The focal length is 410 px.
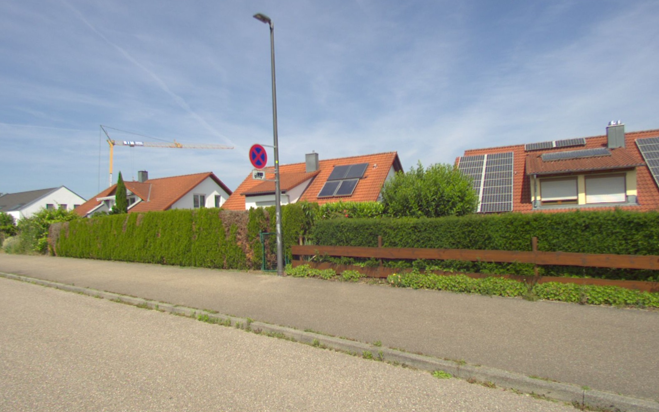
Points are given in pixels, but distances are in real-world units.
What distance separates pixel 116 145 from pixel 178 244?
60540 millimetres

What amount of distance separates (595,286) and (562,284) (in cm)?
43

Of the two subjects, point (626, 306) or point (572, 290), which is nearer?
point (626, 306)

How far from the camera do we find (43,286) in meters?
10.8

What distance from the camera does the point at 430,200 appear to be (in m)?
9.99

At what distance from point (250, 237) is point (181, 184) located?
91.5ft

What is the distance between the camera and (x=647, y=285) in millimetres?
6109

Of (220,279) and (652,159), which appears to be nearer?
(220,279)

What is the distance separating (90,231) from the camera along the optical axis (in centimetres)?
1719

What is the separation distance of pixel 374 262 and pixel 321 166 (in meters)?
22.5

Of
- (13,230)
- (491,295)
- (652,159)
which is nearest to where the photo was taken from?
(491,295)

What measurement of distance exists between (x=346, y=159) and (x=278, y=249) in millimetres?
19232

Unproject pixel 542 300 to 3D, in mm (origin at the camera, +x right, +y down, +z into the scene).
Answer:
(3304, 1436, 6625)

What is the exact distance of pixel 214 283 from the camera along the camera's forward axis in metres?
9.34

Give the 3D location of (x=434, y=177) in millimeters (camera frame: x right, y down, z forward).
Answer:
(2536, -656, 10262)

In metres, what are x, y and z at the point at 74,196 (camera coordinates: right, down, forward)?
(-30.85, -1.17, 48.28)

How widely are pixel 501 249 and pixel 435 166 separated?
119 inches

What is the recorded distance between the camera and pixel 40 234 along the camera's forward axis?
840 inches

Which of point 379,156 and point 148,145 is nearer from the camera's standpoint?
point 379,156

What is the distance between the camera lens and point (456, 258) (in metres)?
7.73

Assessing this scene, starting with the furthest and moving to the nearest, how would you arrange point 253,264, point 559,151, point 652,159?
1. point 559,151
2. point 652,159
3. point 253,264

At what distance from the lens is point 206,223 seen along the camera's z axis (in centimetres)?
1222

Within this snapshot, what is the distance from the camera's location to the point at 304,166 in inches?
1251
